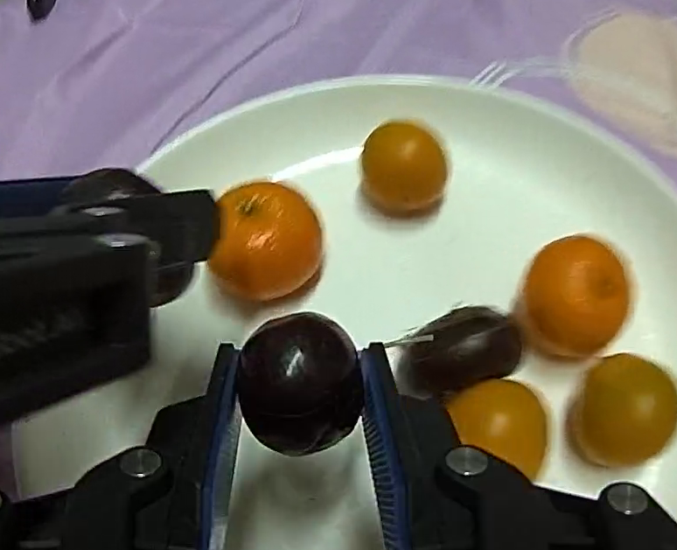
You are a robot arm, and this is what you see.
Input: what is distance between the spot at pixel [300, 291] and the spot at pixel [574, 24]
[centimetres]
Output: 27.0 centimetres
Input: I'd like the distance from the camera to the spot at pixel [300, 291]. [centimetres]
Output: 20.6 centimetres
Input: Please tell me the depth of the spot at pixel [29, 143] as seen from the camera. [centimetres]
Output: 27.5 centimetres
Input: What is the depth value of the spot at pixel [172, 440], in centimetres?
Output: 8.5 centimetres
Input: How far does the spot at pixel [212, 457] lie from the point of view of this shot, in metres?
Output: 0.081 metres
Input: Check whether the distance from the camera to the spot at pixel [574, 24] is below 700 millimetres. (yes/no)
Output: yes
